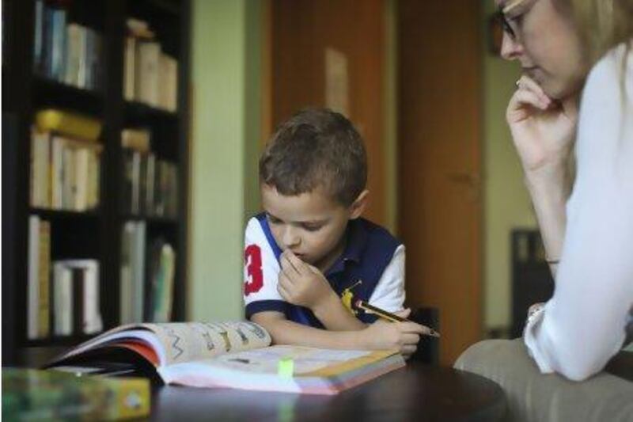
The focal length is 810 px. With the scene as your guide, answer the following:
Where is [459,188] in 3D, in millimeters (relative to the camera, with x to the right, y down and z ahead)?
(806, -125, 4570)

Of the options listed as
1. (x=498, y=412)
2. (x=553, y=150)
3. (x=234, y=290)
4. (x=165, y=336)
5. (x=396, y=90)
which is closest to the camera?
(x=498, y=412)

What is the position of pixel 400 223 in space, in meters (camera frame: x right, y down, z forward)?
(0.48, 0.07, 4.60)

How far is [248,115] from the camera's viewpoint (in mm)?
3053

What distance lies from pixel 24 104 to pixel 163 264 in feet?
2.75

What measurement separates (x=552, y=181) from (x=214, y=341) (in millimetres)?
472

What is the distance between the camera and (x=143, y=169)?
2939mm

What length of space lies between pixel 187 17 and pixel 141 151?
0.59 m

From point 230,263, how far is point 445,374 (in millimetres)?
2182

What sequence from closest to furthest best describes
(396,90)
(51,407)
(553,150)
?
(51,407)
(553,150)
(396,90)

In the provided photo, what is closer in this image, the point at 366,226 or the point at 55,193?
the point at 366,226

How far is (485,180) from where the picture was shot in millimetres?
4629

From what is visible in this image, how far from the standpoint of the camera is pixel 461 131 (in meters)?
4.56

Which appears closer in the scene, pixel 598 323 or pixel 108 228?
pixel 598 323

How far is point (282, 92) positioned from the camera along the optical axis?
3287 mm

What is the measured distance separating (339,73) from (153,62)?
0.98 metres

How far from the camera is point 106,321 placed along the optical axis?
271 centimetres

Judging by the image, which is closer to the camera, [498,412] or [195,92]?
[498,412]

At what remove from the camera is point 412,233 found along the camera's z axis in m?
4.65

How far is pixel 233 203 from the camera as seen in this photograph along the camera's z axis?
119 inches

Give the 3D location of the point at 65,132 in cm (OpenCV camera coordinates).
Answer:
(-80, -25, 259)

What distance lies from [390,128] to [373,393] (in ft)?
11.0

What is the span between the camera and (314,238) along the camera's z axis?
1.21m
